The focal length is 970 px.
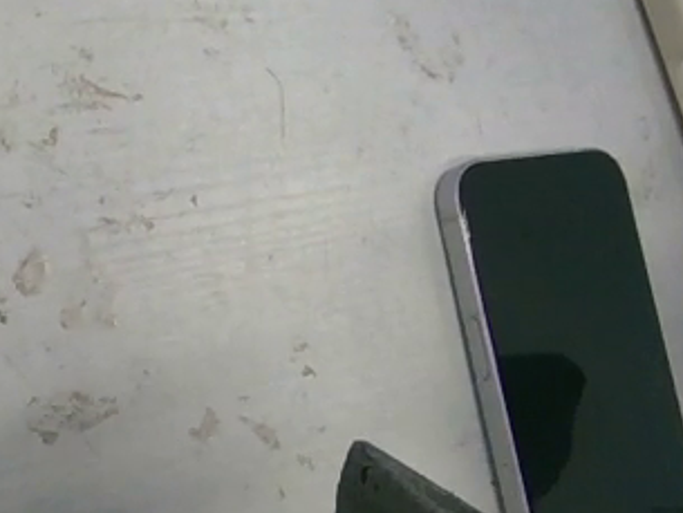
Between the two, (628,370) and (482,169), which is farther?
(628,370)

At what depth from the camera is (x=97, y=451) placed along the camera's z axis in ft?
0.685

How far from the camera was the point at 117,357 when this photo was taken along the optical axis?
21.6 cm

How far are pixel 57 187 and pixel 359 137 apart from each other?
0.089 m

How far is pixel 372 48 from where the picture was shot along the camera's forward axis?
28.0 centimetres

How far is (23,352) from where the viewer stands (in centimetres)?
20.3

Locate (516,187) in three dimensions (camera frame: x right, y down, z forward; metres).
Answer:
(0.046, -0.019, 0.293)

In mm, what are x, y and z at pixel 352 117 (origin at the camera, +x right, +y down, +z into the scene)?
(1, -37, 271)

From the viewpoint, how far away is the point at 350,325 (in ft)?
0.847

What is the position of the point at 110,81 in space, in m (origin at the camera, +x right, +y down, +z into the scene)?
(-0.055, -0.042, 0.228)

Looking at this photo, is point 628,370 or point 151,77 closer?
point 151,77

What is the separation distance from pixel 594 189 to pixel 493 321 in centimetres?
5.9

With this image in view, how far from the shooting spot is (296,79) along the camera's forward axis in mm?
262

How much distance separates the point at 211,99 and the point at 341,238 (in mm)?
50

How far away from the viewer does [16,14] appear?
0.217 m

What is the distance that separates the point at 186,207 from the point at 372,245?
0.184 ft

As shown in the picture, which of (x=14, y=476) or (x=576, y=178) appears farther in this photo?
(x=576, y=178)

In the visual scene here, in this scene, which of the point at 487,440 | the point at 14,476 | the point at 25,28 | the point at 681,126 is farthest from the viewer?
the point at 681,126

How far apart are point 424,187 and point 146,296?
3.66 inches

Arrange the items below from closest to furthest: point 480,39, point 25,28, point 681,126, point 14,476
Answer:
point 14,476
point 25,28
point 480,39
point 681,126

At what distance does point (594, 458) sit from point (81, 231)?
162 mm

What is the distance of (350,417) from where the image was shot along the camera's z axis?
25.3 cm

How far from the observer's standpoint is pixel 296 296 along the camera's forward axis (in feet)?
0.820
